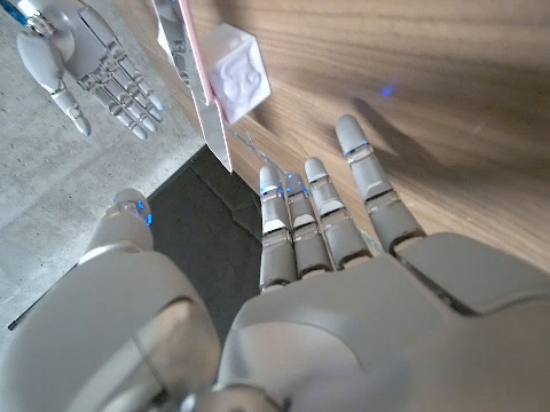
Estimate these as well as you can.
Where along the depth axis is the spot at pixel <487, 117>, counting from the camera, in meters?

0.113

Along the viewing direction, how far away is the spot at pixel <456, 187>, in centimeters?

14.9

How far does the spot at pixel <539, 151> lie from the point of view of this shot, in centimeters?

10.4

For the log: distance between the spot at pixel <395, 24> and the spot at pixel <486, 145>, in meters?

0.067

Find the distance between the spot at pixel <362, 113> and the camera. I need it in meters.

0.175

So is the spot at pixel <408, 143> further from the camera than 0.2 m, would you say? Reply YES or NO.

NO

